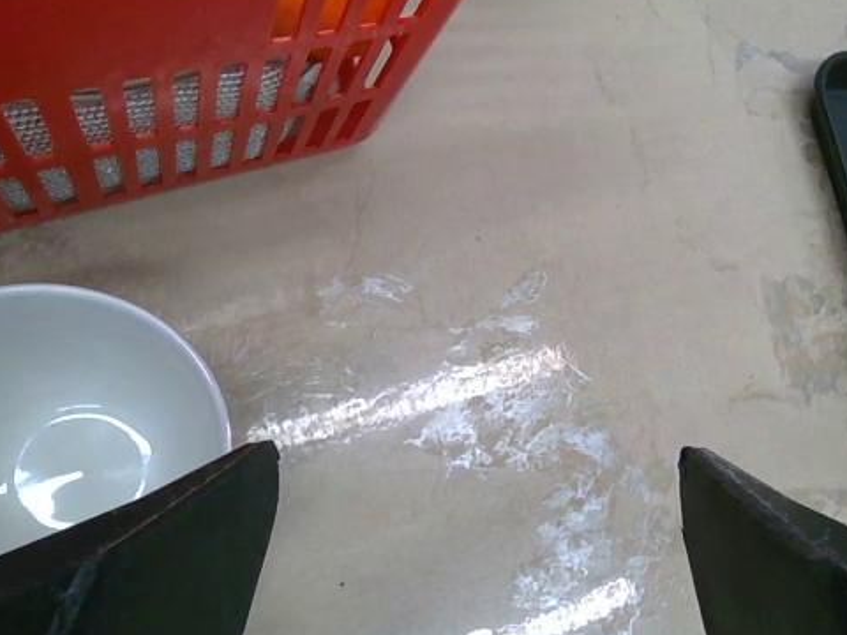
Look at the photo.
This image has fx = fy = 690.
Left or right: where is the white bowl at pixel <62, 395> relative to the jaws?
left
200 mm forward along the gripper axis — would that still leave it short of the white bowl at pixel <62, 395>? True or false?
False
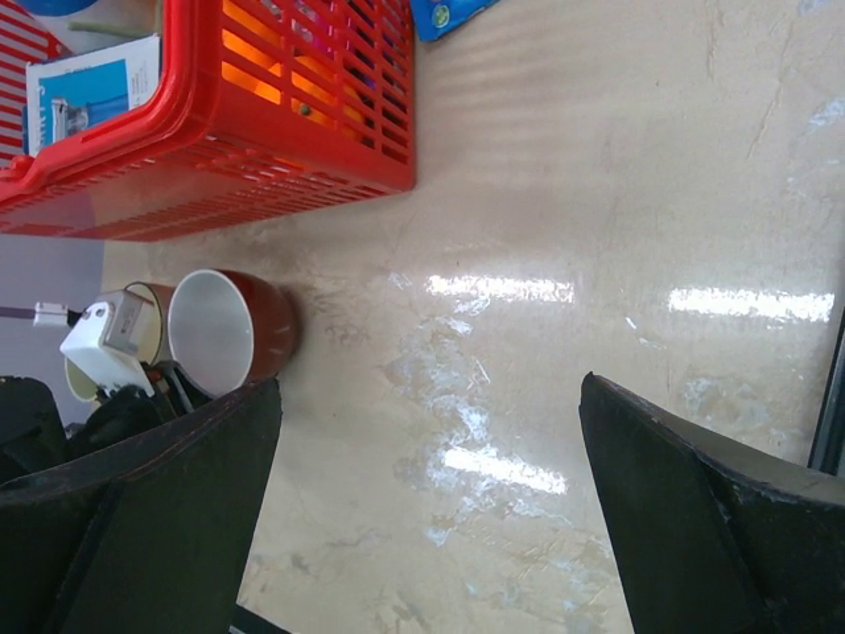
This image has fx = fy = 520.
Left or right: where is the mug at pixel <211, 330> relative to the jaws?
left
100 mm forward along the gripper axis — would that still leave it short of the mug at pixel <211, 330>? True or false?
True
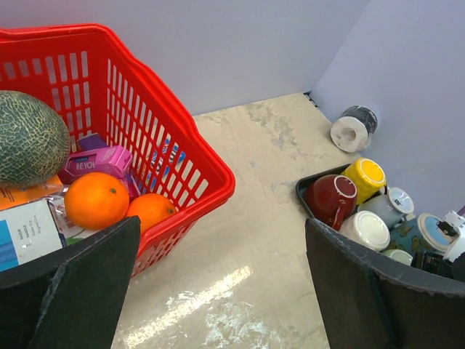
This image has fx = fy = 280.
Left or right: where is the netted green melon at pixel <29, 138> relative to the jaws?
left
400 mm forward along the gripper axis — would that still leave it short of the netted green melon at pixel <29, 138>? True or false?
False
